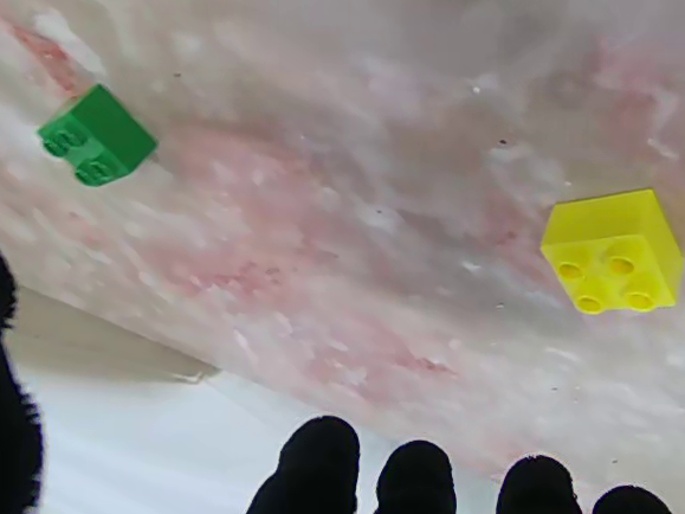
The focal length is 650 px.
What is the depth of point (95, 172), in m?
0.278
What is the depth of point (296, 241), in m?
0.299
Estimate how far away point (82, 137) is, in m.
0.263
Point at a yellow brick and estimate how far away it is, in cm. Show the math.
Pixel: (613, 251)
Edge pixels: (552, 265), (678, 244)
Apparent size = √((678 - 552)² + (265 - 244)²) = 128 px
Actual size ≈ 3.8 cm
Depth = focal length × actual size / apparent size = 650 × 3.8 / 128 = 19.3 cm
